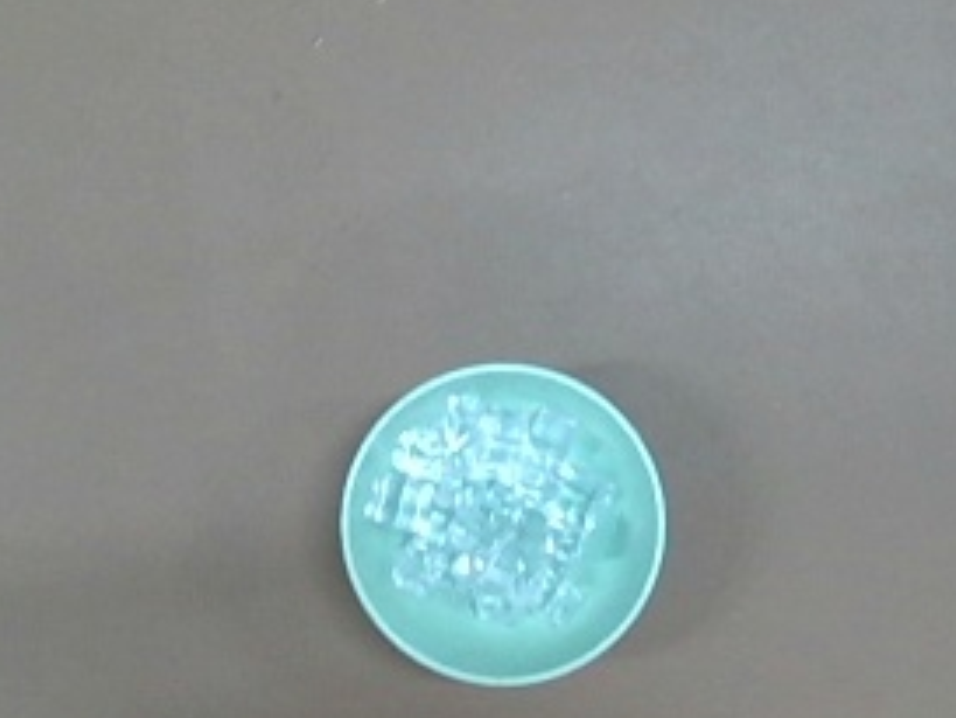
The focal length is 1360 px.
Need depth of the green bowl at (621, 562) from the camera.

about 58.7 centimetres

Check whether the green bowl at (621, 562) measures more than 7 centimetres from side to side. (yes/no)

yes

